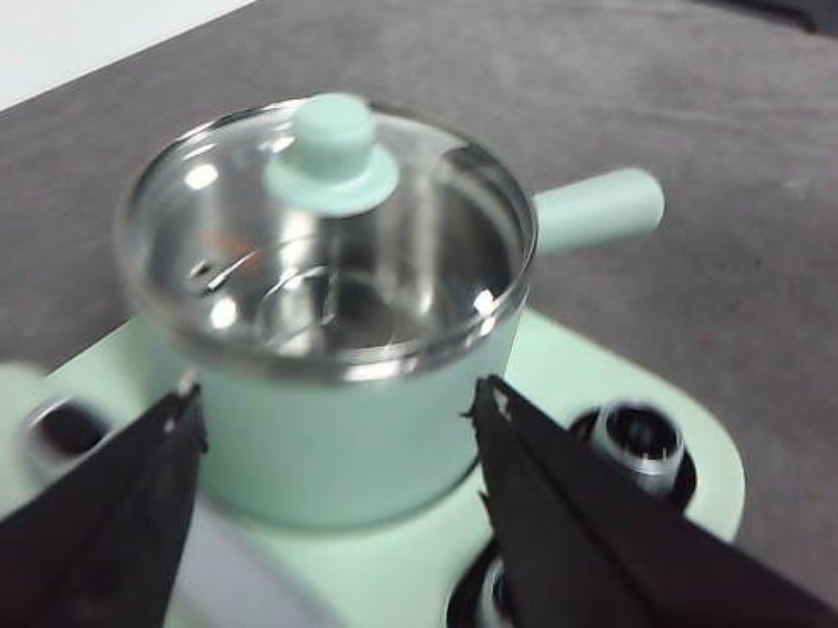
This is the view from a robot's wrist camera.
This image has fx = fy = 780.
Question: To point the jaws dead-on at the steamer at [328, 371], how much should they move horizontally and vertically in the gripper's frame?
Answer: 0.5 cm left, 5.7 cm down

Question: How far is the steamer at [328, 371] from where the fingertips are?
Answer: About 11.7 cm

